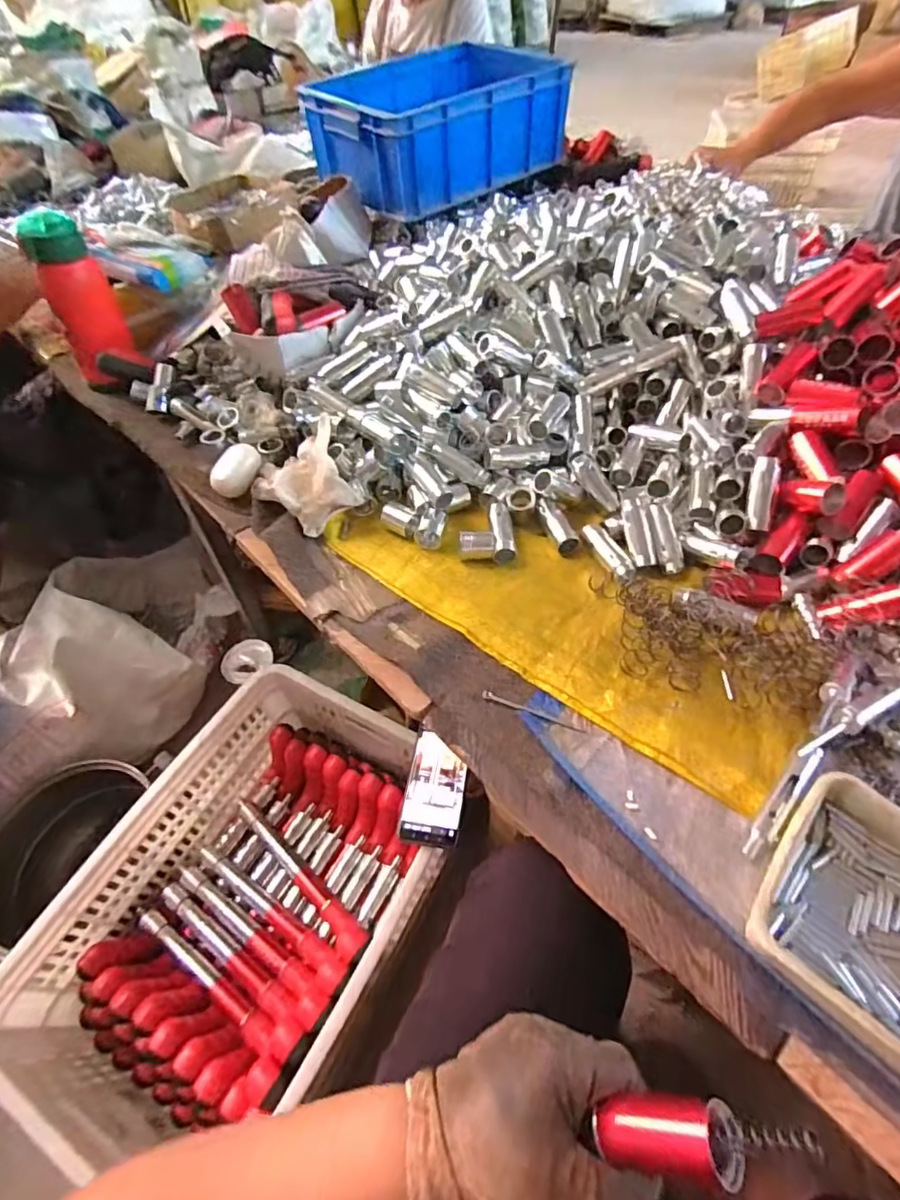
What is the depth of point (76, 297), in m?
0.686
